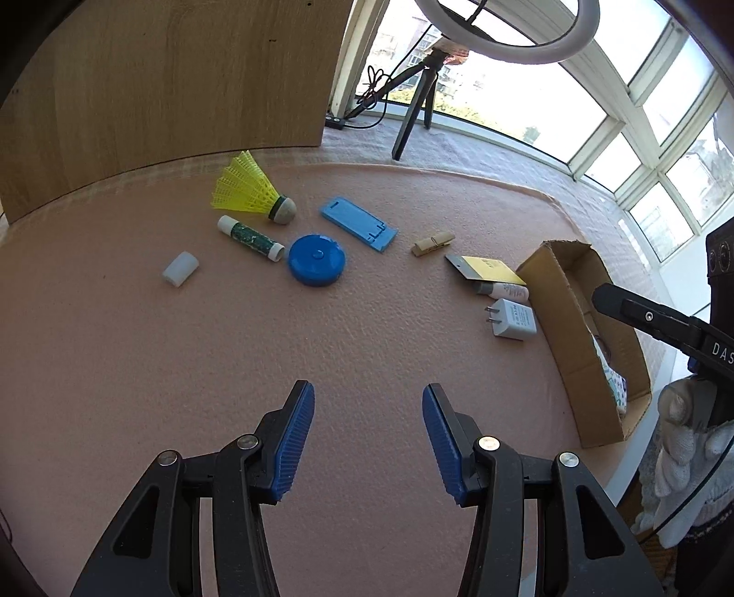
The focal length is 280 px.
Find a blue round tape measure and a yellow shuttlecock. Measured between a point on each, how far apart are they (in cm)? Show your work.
Blue round tape measure: pixel (317, 260), depth ≈ 23.4 cm
Yellow shuttlecock: pixel (243, 187), depth ≈ 21.7 cm
Offset in the image plane ≈ 9.6 cm
Depth offset = 23.4 - 21.7 = 1.7 cm
Total distance = sqrt(offset in the image plane^2 + depth offset^2) = sqrt(9.6^2 + 1.7^2) = 9.7 cm
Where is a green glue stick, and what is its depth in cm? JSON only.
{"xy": [228, 224], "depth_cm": 22.3}
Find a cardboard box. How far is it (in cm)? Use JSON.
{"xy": [562, 274], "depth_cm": 26.0}
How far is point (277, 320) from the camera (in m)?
0.213
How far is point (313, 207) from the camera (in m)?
0.279
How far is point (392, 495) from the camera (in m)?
0.176
